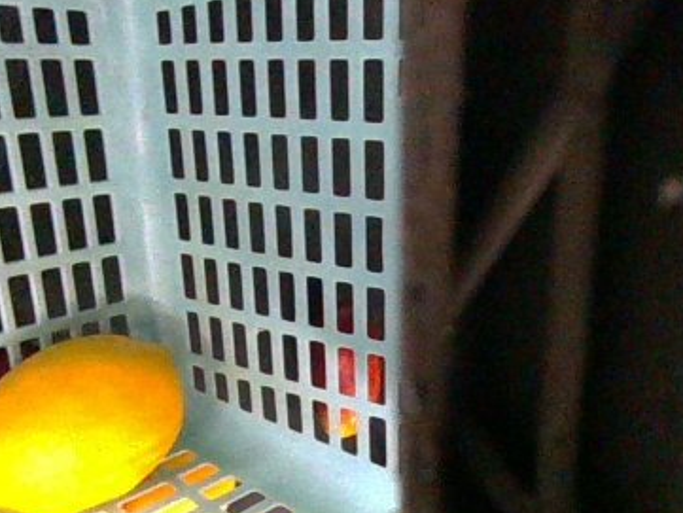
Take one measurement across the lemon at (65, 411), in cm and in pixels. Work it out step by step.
Real span ≈ 6.4 cm
Endpoints: (41, 351), (102, 504)
Apparent span = sqrt((102 - 41)^2 + (504 - 351)^2) = 165 px
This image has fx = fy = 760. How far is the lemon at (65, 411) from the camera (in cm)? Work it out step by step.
Depth = focal length * real span / apparent span = 760 * 6.4 / 165 = 29.5 cm
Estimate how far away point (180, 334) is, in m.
0.34
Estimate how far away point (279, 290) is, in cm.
30.3
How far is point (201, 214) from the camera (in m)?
0.31
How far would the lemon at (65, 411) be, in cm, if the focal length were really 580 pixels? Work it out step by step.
Depth = focal length * real span / apparent span = 580 * 6.4 / 165 = 22.5 cm
